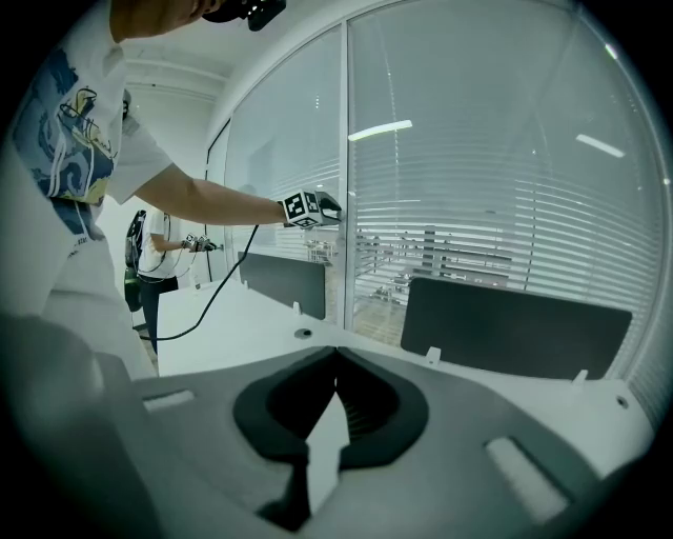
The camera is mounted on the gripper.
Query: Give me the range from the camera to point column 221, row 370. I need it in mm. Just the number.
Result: 354
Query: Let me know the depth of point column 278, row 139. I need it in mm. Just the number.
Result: 664
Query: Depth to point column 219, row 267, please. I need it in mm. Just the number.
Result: 1470
